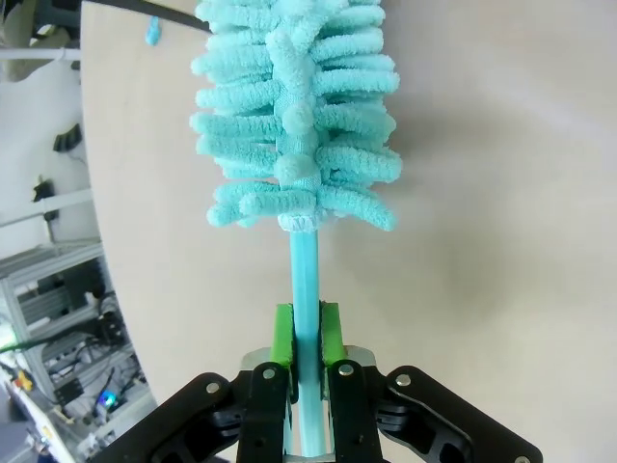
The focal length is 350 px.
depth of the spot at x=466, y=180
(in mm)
About 164 millimeters from the camera.

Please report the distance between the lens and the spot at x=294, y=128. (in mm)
The depth is 106 millimeters.

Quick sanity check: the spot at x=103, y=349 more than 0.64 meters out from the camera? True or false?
True.

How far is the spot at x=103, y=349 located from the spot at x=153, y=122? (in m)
Just about 1.735 meters.

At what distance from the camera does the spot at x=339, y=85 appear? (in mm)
110 millimeters, roughly.

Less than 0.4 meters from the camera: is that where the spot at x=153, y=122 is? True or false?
True.

